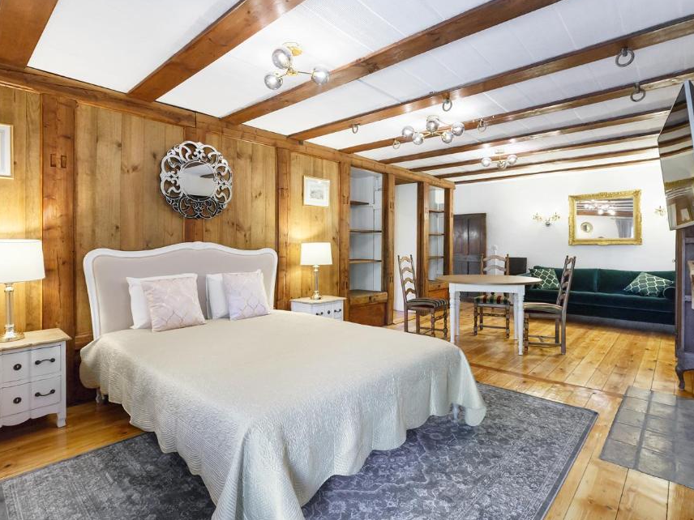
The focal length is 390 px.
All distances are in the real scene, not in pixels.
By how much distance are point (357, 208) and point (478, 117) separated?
284cm

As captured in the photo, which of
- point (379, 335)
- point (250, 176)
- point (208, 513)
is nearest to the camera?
point (208, 513)

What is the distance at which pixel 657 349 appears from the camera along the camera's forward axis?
4.54m

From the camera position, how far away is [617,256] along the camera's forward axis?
21.6 feet

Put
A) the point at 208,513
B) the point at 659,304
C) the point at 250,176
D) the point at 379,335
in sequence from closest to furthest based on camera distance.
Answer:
1. the point at 208,513
2. the point at 379,335
3. the point at 250,176
4. the point at 659,304

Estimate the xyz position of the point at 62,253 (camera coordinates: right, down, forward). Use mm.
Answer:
(-2162, -48, 2938)

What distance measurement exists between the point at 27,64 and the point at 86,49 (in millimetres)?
567

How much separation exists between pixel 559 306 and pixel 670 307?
193cm

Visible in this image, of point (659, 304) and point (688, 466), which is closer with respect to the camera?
point (688, 466)

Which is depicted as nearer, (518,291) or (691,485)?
(691,485)

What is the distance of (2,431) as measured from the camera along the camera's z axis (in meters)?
2.57

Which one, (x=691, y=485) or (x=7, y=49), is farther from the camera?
(x=7, y=49)

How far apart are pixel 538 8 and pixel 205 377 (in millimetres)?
2493

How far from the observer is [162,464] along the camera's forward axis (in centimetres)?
217

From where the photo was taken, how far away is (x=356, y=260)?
5637 millimetres

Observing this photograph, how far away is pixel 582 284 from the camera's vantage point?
6405 mm

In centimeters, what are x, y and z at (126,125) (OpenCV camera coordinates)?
(-186, -113, 325)

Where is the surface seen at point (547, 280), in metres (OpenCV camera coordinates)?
(3.36, 0.34, 6.48)

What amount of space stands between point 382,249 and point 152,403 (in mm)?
4342

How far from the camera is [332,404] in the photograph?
1.72m

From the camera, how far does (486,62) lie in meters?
2.66

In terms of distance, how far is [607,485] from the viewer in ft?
6.53

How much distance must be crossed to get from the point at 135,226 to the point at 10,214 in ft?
2.68
